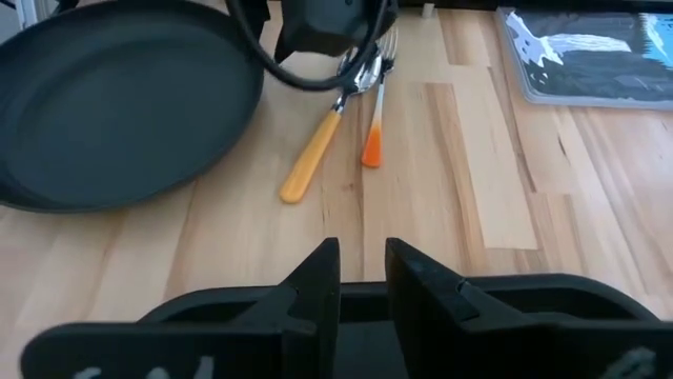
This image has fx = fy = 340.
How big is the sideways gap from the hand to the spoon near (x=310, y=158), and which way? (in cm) 3.1 left
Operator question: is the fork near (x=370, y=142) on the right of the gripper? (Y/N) Y.
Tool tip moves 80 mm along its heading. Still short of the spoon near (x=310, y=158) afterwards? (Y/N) Y.
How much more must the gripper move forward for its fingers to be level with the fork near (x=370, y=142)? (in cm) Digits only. 20.2
